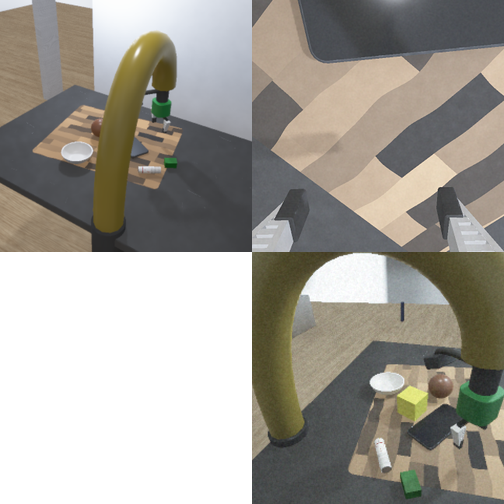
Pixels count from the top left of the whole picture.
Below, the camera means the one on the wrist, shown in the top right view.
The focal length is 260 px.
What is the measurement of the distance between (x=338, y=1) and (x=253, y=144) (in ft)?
0.398

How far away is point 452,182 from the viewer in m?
0.208

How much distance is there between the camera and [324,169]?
0.208 m

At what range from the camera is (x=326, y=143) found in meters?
0.198

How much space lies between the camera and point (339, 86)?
0.584ft

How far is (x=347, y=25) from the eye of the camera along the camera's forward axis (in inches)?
6.02

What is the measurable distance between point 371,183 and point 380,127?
0.051 meters

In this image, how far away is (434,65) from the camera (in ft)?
0.551

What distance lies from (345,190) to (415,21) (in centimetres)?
14.0

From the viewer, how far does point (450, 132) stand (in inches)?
7.43

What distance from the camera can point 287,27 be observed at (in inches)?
6.44

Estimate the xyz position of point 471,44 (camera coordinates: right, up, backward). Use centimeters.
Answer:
(5.6, 4.9, -15.3)

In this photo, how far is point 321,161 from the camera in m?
0.205

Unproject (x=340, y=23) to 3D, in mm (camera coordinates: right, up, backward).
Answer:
(-21, 59, -153)

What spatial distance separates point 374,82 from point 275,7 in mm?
73

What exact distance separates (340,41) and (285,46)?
37mm

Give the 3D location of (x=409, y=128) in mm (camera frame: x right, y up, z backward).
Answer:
(23, -2, -189)
